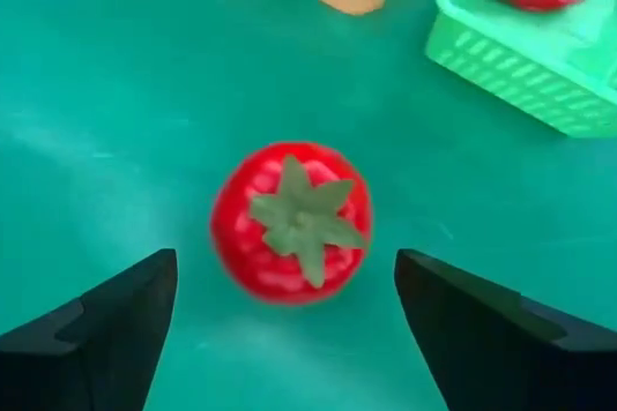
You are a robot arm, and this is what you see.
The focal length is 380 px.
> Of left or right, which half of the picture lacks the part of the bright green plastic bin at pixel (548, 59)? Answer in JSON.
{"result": "left"}
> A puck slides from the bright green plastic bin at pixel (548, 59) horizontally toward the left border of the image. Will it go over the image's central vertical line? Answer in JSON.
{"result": "yes"}
